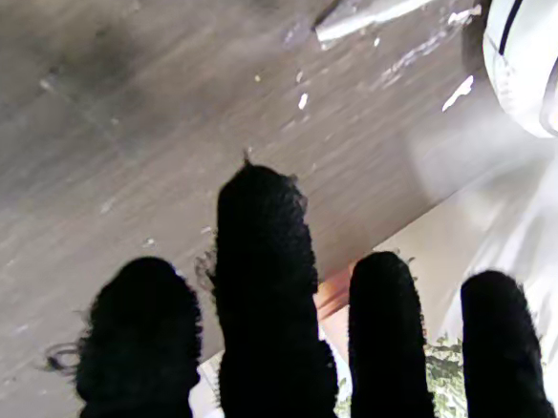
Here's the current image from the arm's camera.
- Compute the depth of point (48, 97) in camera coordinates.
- 0.116 metres
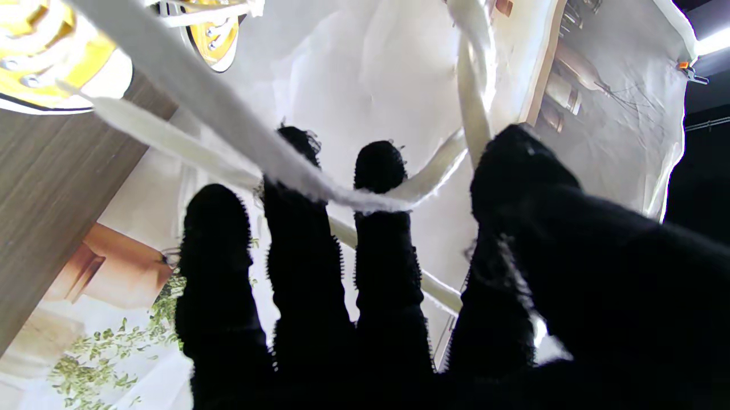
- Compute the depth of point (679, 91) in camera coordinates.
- 0.900 metres
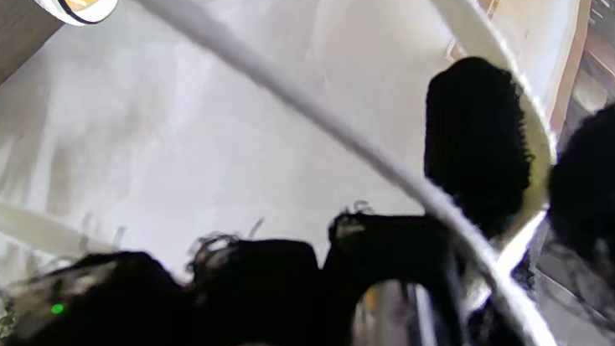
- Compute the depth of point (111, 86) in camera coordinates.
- 0.426 metres
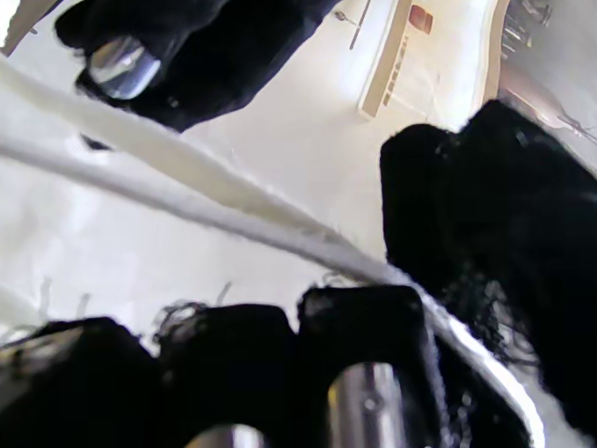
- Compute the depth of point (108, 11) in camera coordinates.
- 0.140 metres
